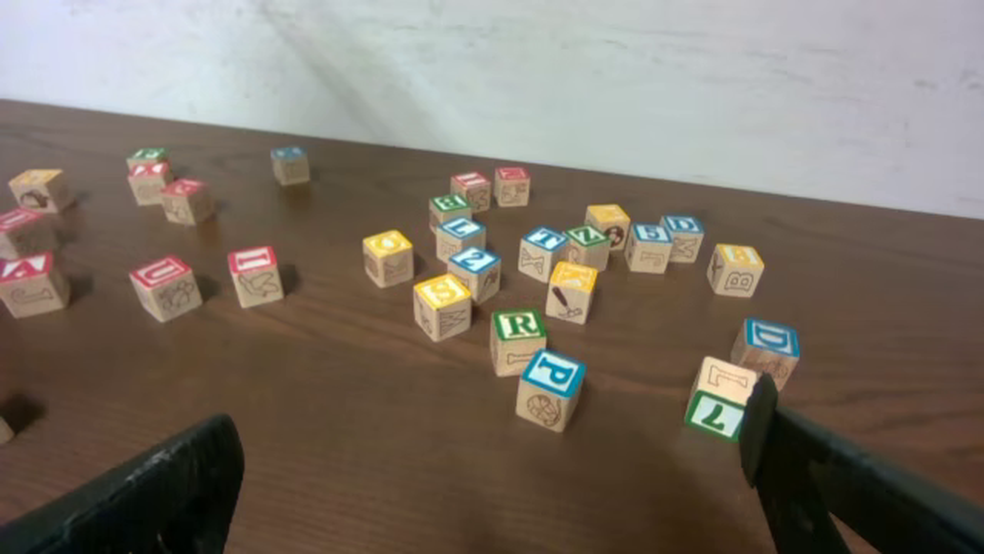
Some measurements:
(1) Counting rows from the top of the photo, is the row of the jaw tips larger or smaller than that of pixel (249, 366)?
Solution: Larger.
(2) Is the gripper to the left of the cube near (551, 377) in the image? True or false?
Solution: True
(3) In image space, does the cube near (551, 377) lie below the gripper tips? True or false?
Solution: False.
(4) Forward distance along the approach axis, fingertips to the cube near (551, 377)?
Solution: About 158 millimetres.
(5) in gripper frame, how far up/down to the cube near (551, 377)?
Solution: 97 millimetres down.
